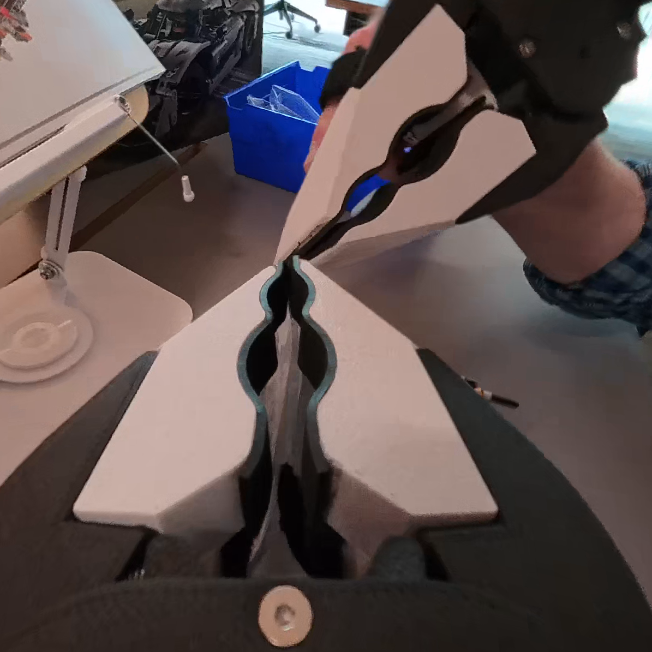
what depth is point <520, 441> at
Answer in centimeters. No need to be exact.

8 cm

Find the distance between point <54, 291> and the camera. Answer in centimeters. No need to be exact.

39 cm

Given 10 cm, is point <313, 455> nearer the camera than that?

Yes

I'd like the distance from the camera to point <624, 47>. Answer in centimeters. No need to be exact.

17 cm

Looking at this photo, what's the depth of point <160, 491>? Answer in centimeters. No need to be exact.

7 cm

